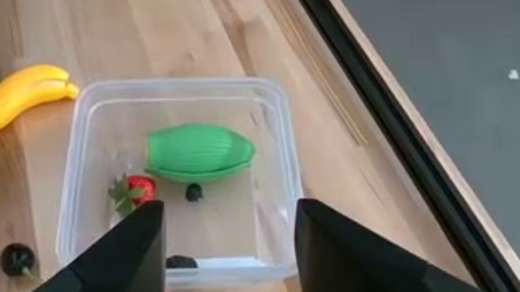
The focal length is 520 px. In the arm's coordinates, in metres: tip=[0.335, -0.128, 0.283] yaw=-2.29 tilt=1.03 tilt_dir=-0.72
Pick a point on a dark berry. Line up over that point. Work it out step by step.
Dark berry: pixel (18, 258)
Spot straight below the gripper: below the picture
Gap right in the picture ≈ -0.140 m
Gap up in the picture ≈ 0.117 m
Picture right, in the arm's axes = (cos(yaw), sin(yaw)) = (cos(-2.29), sin(-2.29)) = (-0.659, -0.752)
Picture up, in the arm's axes = (-sin(yaw), cos(yaw)) = (0.752, -0.659)
Move = gap right * picture right + gap up * picture up = -0.140 * (-0.659, -0.752) + 0.117 * (0.752, -0.659) = (0.180, 0.028) m
Goal = tip + move = (0.335, -0.128) + (0.180, 0.028) = (0.515, -0.100) m
Distance to move = sqrt(0.180^2 + 0.028^2) = 0.182 m
Lined up before moving (within 0.02 m)? 0.182 >= 0.02, so no
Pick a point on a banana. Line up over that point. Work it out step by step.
Banana: pixel (39, 84)
Spot straight below the gripper: below the picture
Gap right in the picture ≈ -0.149 m
Gap up in the picture ≈ 0.281 m
Picture right, in the arm's axes = (cos(yaw), sin(yaw)) = (cos(-2.29), sin(-2.29)) = (-0.659, -0.752)
Picture up, in the arm's axes = (-sin(yaw), cos(yaw)) = (0.752, -0.659)
Move = gap right * picture right + gap up * picture up = -0.149 * (-0.659, -0.752) + 0.281 * (0.752, -0.659) = (0.310, -0.073) m
Goal = tip + move = (0.335, -0.128) + (0.310, -0.073) = (0.645, -0.201) m
Distance to move = sqrt(0.310^2 + (-0.073)^2) = 0.318 m
Lined up before moving (within 0.02 m)? 0.318 >= 0.02, so no
